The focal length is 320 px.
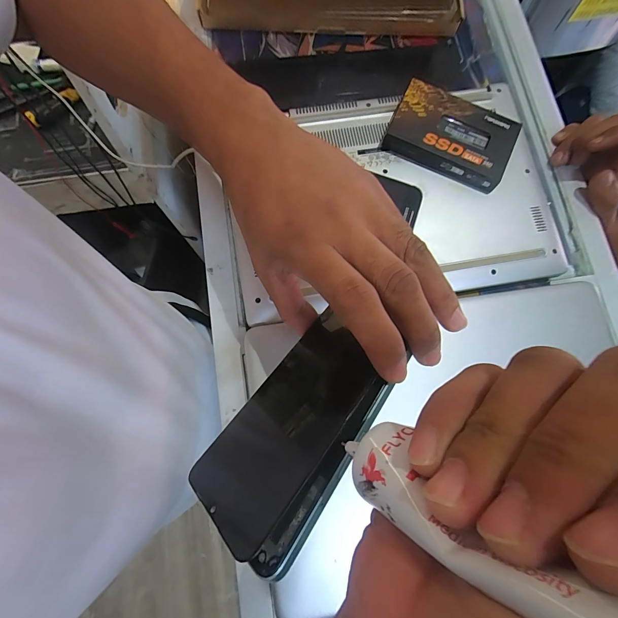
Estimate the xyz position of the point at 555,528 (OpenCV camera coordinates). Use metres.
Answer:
(0.050, 0.045, 0.065)

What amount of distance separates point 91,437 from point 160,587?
140.2 cm

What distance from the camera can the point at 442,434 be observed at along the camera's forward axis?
9.5cm

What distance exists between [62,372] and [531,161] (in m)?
0.419

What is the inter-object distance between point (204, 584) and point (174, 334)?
1.316m

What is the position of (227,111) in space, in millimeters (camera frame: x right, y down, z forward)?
(-49, -118, 191)

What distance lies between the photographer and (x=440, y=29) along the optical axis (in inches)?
13.89

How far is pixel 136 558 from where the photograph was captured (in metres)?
1.188

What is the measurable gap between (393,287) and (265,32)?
0.368 meters

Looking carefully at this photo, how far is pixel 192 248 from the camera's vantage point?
0.968 m

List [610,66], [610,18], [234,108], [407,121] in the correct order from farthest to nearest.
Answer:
[610,66], [610,18], [407,121], [234,108]

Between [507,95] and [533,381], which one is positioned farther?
[507,95]

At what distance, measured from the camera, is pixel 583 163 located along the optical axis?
0.325 metres

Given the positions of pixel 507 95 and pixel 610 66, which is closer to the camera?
pixel 507 95

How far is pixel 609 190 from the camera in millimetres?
312

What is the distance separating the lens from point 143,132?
2.260ft

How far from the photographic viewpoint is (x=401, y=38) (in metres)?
0.357

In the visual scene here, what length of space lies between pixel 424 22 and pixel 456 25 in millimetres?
36

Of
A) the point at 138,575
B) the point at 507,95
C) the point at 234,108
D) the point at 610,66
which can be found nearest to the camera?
the point at 234,108

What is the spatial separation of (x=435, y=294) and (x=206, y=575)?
57.00 inches

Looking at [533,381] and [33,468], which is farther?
[33,468]

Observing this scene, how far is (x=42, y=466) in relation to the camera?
0.501ft

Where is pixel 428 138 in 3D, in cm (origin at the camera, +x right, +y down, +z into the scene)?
(11.2, -15.8, 29.6)
